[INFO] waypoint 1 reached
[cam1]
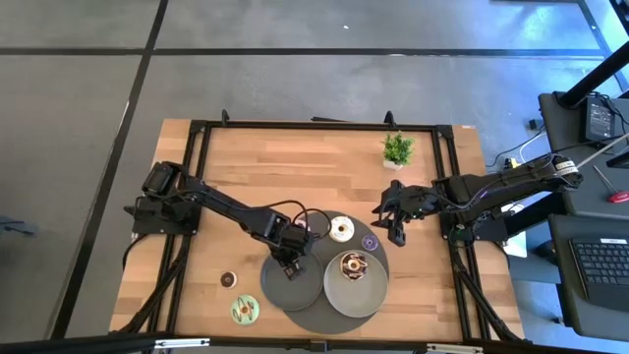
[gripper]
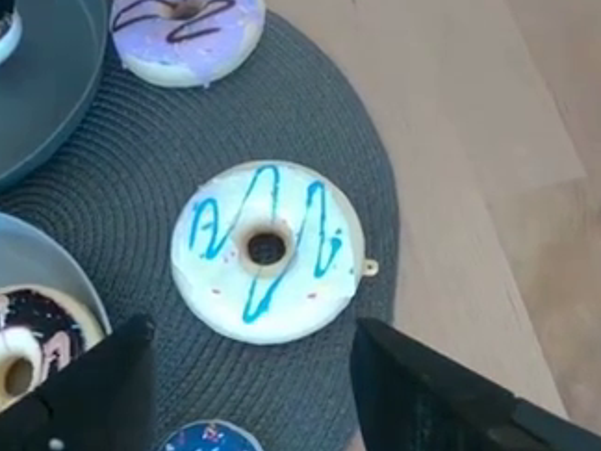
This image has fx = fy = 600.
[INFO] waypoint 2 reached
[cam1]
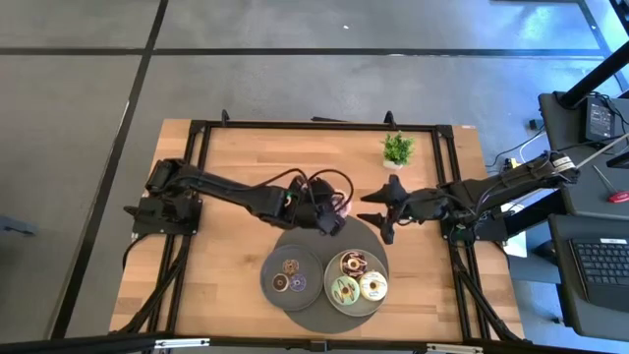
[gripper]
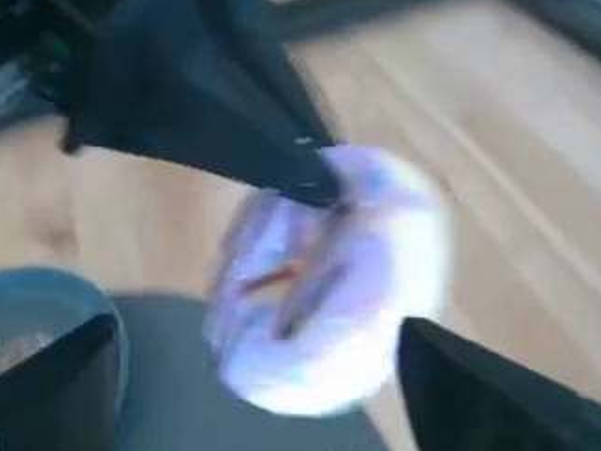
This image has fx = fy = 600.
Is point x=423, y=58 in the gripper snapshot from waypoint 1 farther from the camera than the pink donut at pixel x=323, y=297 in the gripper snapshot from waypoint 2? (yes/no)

yes

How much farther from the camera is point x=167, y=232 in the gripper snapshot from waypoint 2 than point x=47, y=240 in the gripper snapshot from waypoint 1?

0.206 m

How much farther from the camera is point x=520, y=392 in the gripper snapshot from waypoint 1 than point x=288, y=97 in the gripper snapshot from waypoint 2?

0.080 m

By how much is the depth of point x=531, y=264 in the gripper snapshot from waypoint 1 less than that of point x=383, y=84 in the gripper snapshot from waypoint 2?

0.317 m

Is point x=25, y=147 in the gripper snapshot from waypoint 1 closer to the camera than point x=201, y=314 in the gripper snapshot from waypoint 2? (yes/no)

yes

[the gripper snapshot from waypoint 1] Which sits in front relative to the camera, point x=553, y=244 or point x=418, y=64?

point x=553, y=244

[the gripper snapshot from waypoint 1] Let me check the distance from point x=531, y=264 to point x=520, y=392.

0.057 m

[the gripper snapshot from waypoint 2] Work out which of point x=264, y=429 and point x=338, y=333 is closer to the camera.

point x=338, y=333

